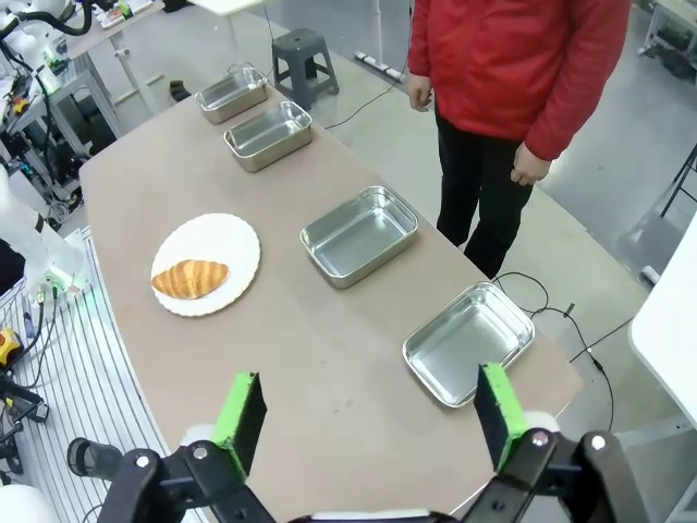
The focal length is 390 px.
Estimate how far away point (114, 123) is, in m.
1.946
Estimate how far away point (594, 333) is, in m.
1.437
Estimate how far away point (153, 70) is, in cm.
288.1
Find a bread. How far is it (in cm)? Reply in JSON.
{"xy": [191, 279], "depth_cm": 65.3}
